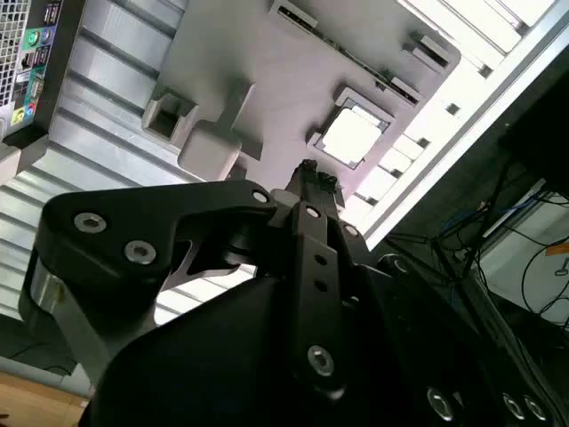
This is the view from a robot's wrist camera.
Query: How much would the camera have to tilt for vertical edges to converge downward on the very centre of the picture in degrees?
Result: 32
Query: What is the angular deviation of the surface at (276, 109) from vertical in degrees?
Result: 90
